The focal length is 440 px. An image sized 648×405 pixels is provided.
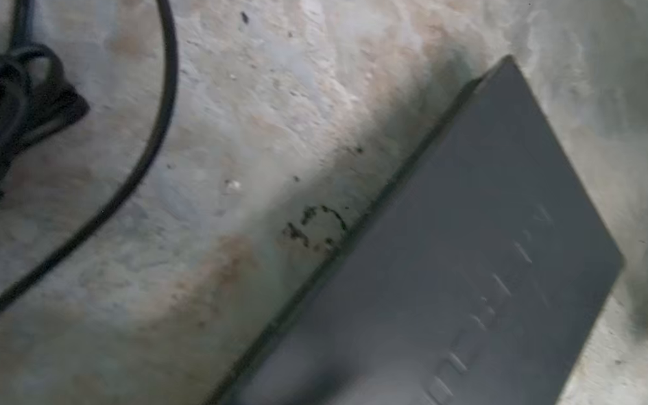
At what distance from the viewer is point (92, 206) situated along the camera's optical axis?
0.120 meters

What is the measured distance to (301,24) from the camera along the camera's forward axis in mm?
144

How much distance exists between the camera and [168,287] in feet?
0.409

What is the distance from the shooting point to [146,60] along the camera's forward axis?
4.99 inches

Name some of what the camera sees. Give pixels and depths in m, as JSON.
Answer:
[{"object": "switch", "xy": [434, 339], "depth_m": 0.127}]

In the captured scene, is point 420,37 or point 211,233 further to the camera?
point 420,37

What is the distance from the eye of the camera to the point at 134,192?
124 millimetres

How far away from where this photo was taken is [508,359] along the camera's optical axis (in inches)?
5.45

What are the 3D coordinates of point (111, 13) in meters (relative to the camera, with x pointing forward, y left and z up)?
(0.125, 0.051, 0.043)

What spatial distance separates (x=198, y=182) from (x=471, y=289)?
87 mm

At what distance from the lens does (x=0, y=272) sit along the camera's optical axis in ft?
0.369

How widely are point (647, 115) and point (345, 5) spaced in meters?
0.192

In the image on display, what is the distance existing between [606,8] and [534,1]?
5.8 cm

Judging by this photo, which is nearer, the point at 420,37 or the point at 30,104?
the point at 30,104

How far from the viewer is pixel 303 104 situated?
0.142 meters

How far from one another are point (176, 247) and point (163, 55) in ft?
0.156

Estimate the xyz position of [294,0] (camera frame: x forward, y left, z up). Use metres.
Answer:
(0.144, 0.007, 0.058)
